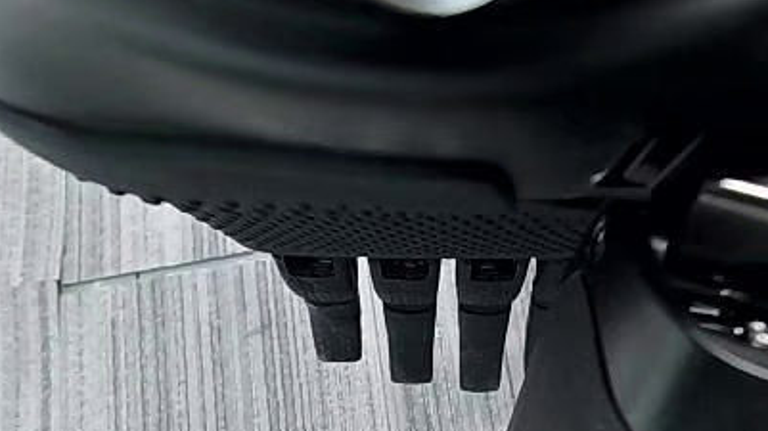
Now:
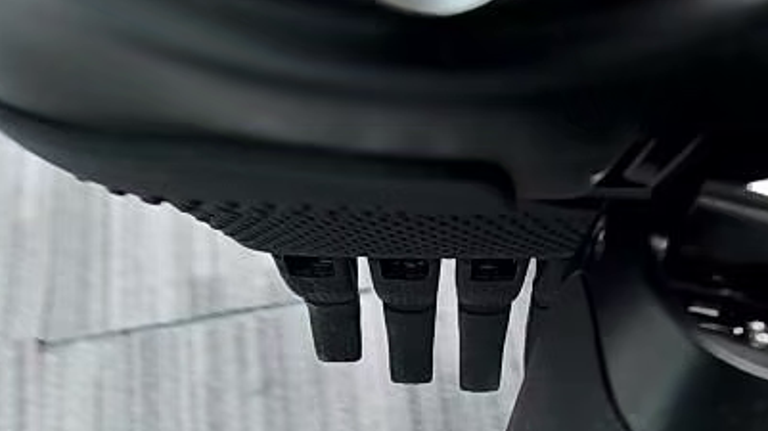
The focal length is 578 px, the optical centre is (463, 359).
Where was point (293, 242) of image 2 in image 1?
on the gripper
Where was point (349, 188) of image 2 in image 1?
on the gripper
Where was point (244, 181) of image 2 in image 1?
on the gripper
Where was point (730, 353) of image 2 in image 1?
on the gripper
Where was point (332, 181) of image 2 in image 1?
on the gripper
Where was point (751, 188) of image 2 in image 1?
on the gripper
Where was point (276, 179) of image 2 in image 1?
on the gripper
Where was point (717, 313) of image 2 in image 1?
on the gripper
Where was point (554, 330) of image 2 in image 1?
on the gripper
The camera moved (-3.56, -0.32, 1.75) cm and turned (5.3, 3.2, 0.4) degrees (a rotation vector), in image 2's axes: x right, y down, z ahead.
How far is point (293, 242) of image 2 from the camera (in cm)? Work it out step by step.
Match in image 1: it moves with the camera, so can't triangulate
Depth by eye ≈ 8.8 cm
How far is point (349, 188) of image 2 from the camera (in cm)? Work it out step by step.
Match in image 1: it moves with the camera, so can't triangulate
Depth by eye ≈ 6.2 cm
